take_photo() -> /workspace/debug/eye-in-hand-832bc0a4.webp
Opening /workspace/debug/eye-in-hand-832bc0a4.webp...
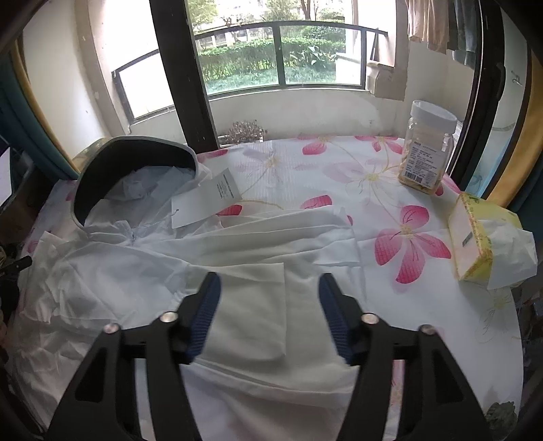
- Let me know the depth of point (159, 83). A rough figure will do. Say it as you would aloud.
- one thousand three hundred forty-four millimetres
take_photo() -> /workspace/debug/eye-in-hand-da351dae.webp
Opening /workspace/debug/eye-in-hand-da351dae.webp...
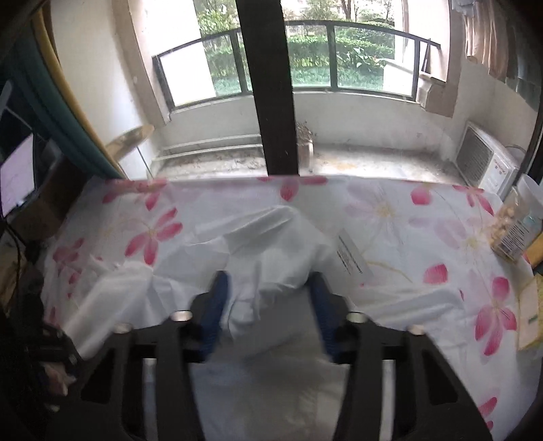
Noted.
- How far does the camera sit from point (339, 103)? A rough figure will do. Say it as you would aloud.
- one thousand three hundred sixty-six millimetres
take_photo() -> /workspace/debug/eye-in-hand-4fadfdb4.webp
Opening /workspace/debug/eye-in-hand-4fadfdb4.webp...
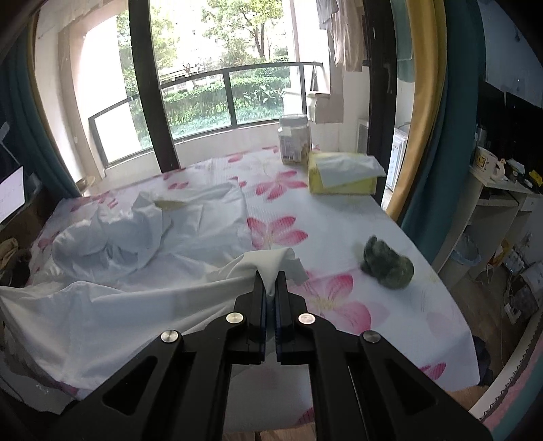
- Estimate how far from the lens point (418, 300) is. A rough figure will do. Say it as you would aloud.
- one hundred seventy-eight millimetres
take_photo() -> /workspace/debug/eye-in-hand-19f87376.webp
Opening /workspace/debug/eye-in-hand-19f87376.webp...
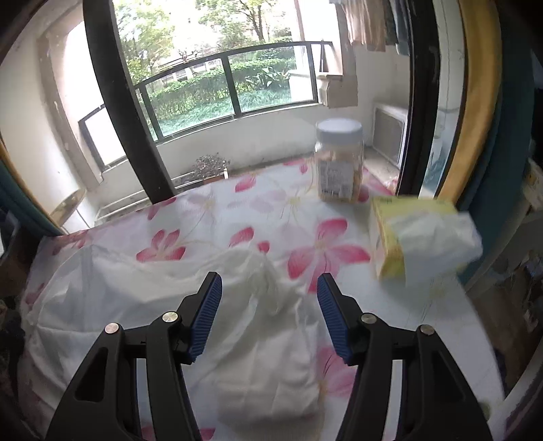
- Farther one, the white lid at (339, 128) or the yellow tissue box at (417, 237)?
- the white lid
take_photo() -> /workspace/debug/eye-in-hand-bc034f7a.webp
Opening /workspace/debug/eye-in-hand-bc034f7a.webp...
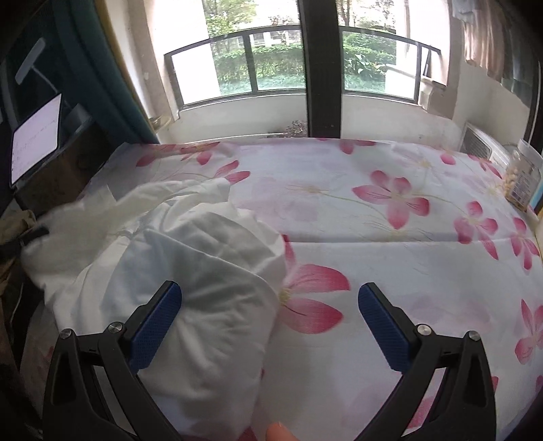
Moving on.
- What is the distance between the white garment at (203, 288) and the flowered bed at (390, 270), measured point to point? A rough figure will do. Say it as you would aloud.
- one hundred fifty-six millimetres
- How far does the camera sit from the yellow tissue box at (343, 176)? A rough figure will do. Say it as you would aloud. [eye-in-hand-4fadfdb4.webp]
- three hundred fifteen millimetres
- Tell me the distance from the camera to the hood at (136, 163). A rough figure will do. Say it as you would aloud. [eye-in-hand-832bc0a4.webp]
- three hundred seven millimetres
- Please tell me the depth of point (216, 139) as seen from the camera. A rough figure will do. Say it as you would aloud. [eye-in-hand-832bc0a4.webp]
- four hundred forty-nine millimetres
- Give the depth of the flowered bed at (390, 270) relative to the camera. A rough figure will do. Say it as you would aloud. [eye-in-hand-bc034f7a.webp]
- one hundred sixty-three millimetres
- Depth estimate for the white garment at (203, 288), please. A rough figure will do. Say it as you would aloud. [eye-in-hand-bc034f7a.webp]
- one hundred two millimetres
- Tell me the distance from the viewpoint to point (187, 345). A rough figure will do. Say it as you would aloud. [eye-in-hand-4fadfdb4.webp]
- sixty-five millimetres
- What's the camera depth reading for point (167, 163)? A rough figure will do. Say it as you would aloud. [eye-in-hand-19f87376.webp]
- one thousand six hundred seventy-nine millimetres
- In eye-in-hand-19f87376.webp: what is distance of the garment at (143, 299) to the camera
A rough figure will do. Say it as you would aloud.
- one hundred sixty-nine millimetres
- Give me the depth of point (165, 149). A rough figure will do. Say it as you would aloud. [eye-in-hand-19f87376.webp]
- one thousand five hundred ninety millimetres
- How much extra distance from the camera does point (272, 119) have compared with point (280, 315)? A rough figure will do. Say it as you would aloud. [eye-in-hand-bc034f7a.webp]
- one thousand four hundred fifty-four millimetres
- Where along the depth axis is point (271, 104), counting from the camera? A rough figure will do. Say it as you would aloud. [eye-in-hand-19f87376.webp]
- one thousand six hundred seventy-two millimetres
